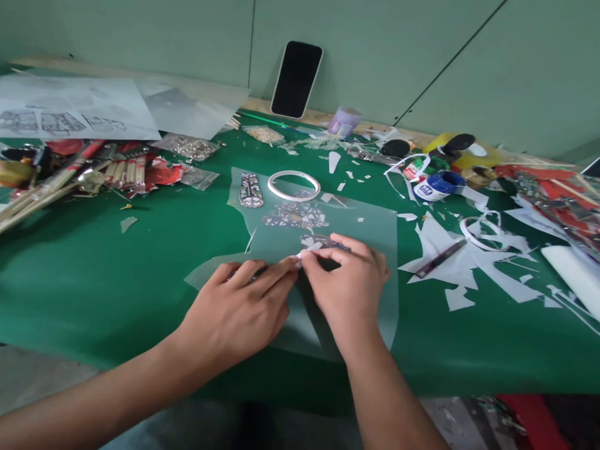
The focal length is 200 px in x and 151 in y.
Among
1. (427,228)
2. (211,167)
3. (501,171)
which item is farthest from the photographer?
(501,171)

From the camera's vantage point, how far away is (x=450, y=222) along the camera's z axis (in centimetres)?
40.3

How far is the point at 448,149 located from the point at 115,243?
0.612 metres

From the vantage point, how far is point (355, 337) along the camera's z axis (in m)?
0.185

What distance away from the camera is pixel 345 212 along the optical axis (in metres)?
0.342

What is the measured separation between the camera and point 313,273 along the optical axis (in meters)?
0.223

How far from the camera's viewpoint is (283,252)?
0.261 m

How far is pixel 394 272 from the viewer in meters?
0.296

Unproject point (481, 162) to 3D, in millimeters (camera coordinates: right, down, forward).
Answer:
(379, -175, 502)

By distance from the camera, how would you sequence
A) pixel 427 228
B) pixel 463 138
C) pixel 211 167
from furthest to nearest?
pixel 463 138
pixel 427 228
pixel 211 167

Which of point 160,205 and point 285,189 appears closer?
point 160,205

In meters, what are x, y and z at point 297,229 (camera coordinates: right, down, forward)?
(-0.005, 0.009, 0.292)

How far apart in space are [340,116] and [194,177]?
1.157ft

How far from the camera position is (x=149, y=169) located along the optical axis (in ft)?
0.906

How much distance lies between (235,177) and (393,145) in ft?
1.200

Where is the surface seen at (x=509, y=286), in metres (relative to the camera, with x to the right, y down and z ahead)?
(0.305, 0.122, 0.348)

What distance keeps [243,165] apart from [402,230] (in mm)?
299

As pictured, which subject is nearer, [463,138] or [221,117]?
[221,117]

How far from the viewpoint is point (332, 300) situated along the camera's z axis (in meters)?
0.199

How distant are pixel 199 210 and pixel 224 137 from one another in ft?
0.733

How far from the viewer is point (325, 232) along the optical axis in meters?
0.304

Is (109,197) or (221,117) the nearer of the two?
(109,197)

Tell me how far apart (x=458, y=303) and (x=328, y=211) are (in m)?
0.232
